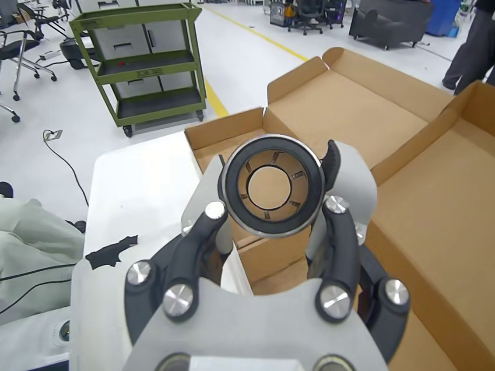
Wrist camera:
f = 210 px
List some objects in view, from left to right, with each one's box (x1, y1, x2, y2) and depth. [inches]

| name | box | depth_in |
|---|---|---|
| green tool cart | [70, 3, 206, 137] | 52.4 |
| metal storage shelf | [96, 50, 197, 84] | 53.0 |

